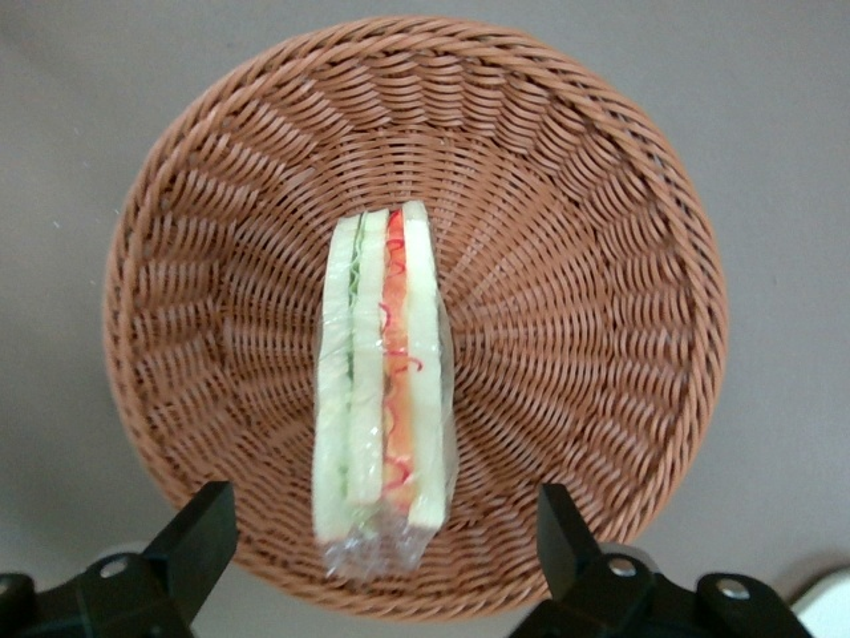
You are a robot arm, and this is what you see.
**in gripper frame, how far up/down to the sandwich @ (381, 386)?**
up by 2.3 cm

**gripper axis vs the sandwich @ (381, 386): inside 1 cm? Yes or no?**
no

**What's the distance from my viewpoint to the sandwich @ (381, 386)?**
19.7 cm

